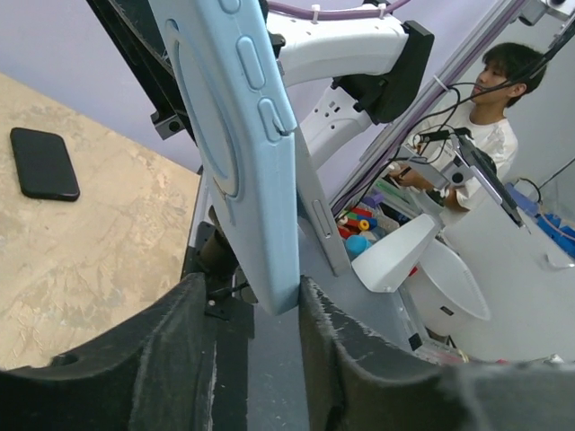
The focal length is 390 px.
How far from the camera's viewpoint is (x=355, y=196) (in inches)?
34.68

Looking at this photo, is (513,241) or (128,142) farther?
(513,241)

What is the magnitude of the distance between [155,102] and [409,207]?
54.23 inches

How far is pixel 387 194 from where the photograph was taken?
1.440m

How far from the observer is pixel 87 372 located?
2.38 inches

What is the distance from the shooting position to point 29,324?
15.42 inches

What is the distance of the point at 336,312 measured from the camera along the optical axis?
0.344 feet

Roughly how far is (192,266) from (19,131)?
338mm

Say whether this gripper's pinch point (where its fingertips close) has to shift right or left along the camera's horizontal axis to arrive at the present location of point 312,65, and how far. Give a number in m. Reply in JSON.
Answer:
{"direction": "right", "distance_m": 0.037}

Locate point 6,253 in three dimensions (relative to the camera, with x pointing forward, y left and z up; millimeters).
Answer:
(431, 327, -45)

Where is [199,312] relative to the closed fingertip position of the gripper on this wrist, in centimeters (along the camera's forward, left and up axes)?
(-1.8, 1.5, -0.7)

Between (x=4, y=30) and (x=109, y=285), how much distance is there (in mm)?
519

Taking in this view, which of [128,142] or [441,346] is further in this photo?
[441,346]

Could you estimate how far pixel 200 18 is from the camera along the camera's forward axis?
0.303 ft

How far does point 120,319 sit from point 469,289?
1.129 m

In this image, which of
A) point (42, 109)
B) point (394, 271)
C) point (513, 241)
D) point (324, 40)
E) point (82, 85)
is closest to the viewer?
point (324, 40)

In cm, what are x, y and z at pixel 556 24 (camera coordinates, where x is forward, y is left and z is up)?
(70.5, -47.9, 34.0)

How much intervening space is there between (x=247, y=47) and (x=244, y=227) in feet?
0.186

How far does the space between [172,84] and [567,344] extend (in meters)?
2.361

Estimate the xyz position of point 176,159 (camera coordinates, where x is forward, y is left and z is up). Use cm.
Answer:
(81.6, 23.7, 12.0)

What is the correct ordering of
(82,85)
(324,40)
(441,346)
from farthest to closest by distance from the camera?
(441,346), (82,85), (324,40)

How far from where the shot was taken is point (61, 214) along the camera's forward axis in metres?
0.522

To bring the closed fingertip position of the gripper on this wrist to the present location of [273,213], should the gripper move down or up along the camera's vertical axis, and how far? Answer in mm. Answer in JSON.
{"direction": "up", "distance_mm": 26}

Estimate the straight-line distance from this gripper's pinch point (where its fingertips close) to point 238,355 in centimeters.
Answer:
41.3

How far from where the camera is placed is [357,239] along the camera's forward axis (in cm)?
93.8

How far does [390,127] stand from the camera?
81.1 centimetres
